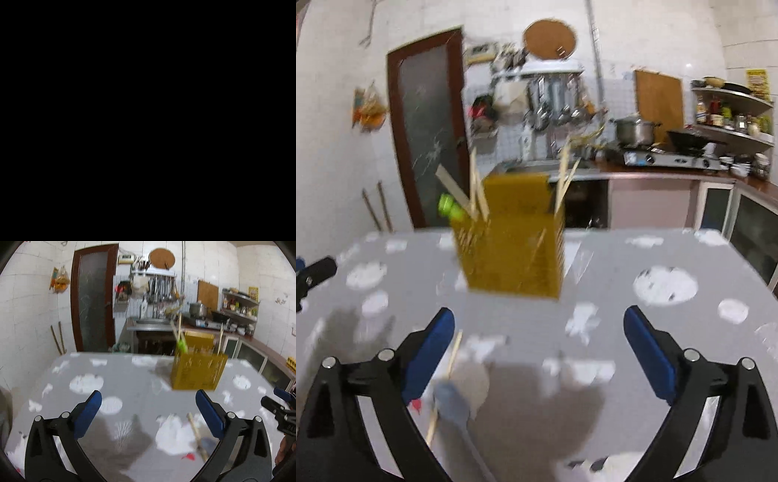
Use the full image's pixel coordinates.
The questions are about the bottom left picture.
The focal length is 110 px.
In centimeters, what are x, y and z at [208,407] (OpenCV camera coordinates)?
(5.1, 4.0, 8.1)

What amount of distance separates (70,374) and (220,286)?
7.410ft

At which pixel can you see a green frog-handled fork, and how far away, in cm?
(182, 345), 27.4 cm

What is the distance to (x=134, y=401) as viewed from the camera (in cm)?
28.8

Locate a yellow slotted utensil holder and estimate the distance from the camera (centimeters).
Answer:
[198, 370], 29.7 centimeters

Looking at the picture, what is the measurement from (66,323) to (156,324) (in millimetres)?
1305

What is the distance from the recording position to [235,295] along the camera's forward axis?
125.5 cm

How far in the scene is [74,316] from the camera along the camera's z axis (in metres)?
1.30

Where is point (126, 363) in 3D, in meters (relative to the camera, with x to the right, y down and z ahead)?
(-0.084, 0.017, 0.439)

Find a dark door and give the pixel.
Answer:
(92,302)

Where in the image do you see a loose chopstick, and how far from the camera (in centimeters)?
(196, 433), 20.1 centimeters

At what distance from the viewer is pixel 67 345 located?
1.46 metres

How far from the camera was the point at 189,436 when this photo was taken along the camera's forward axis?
199 mm

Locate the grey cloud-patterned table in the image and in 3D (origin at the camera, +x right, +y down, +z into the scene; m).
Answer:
(129, 374), at (-0.062, 0.053, 0.384)

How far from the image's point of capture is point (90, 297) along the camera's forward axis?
4.059 ft

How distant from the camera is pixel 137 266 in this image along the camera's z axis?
3.564ft

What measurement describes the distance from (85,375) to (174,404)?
1.005 ft

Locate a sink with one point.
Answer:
(152, 322)

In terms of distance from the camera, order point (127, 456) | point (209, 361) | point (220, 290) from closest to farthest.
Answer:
point (127, 456), point (209, 361), point (220, 290)

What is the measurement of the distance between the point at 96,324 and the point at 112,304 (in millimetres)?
359

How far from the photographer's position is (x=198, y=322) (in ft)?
3.66

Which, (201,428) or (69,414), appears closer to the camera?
(69,414)

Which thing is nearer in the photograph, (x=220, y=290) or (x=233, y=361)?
(x=233, y=361)
